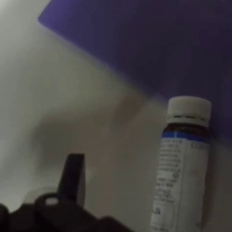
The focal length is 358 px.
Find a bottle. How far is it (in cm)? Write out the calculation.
Position in the image: (178, 181)
Opposite edges: (157, 168), (206, 175)
Size in pixels = sqrt((206 - 157)^2 + (175 - 168)^2) = 49 px
Physical size ≈ 2.4 cm
Distance from the camera = focal length * physical size / size in pixels = 358 * 2.4 / 49 = 17.5 cm
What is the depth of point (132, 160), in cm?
19.1
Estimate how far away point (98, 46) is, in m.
0.203
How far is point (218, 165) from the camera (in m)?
0.189
